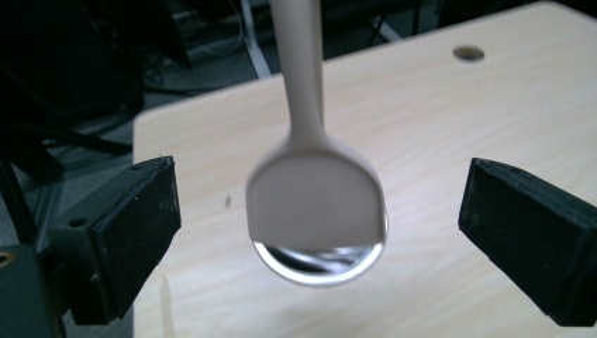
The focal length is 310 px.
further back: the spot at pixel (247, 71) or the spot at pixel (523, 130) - The spot at pixel (247, 71).
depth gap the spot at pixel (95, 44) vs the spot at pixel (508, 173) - 113.7 centimetres.
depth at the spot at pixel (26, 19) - 106.0 centimetres.
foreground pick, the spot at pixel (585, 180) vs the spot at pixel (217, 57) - The spot at pixel (585, 180).
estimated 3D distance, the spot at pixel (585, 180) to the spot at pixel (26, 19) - 155.4 centimetres.
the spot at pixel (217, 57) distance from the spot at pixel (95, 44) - 61.5 centimetres.
